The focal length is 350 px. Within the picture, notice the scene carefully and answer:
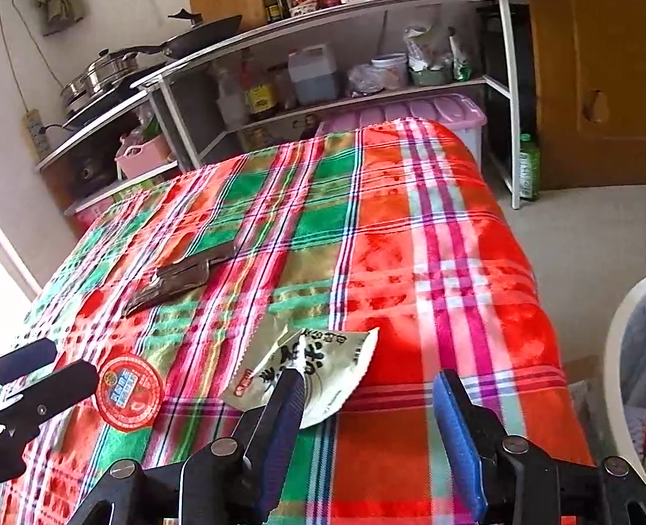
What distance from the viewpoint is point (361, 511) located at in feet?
0.381

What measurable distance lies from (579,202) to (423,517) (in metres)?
1.257

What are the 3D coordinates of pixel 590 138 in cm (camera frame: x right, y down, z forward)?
(90.0, -45.9, 91.0)

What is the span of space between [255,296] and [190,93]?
111.4cm

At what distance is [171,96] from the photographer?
0.947 metres

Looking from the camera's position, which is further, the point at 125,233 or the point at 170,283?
the point at 125,233

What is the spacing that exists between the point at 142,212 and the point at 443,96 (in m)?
1.089

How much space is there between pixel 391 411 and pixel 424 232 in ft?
0.443

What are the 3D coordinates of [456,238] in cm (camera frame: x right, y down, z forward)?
(8.9, -1.7, 22.5)

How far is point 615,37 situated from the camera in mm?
660

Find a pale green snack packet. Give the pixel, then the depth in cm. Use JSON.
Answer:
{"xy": [322, 370], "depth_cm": 16.9}

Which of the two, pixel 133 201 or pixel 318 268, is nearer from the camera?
pixel 318 268

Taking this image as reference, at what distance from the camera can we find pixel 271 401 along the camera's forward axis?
9.9 centimetres

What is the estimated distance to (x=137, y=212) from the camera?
483 mm

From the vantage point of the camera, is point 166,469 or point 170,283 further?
point 170,283

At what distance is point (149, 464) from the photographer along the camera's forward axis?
160mm

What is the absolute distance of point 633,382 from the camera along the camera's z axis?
232mm

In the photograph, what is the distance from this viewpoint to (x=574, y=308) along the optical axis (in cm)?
70.8
